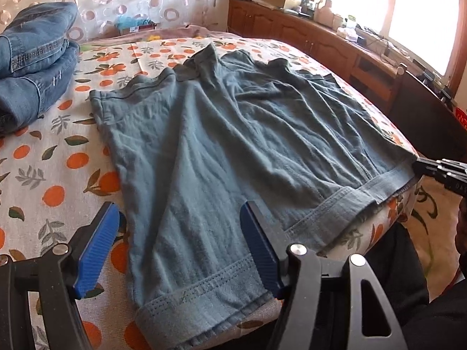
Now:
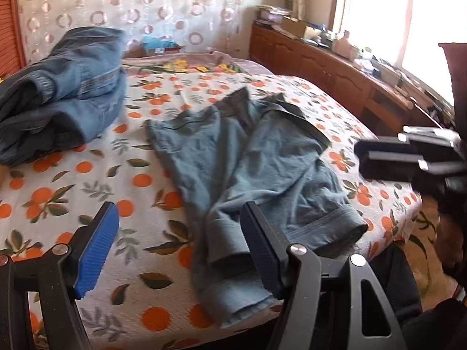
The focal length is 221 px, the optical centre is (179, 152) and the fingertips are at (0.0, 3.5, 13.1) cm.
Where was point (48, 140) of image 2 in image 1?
out of view
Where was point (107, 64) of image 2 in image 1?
[45, 35]
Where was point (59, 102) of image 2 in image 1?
out of view
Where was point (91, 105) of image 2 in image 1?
[27, 82]
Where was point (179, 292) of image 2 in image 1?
[111, 304]
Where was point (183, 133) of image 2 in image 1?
[131, 102]
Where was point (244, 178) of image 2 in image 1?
[202, 150]
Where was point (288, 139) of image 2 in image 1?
[261, 104]
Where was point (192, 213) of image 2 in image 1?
[130, 199]
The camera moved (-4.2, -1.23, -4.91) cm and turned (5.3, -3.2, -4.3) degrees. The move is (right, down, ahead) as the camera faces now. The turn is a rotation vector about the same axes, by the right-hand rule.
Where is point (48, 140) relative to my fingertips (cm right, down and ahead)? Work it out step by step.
In image 1: out of view, so can't triangulate
Depth ~ 24.0 cm
Right of the camera ~ -16.3 cm
Down from the camera ~ -1.5 cm
Offset = (right, down, depth) - fingertips = (-16.3, -1.5, 24.0) - (0.0, 3.5, 13.1) = (-16.3, -5.0, 10.9) cm
Between the fingers? no
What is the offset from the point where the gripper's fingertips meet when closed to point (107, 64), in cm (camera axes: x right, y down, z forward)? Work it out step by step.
In image 1: (45, 35)
Lens distortion: too large to triangulate
Depth ~ 27.7 cm
Right of the camera ~ -9.9 cm
Down from the camera ~ -12.2 cm
Offset = (right, down, depth) - fingertips = (-9.9, -12.2, 27.7) - (0.0, 3.5, 13.1) = (-9.9, -15.7, 14.6) cm
Between the fingers? no
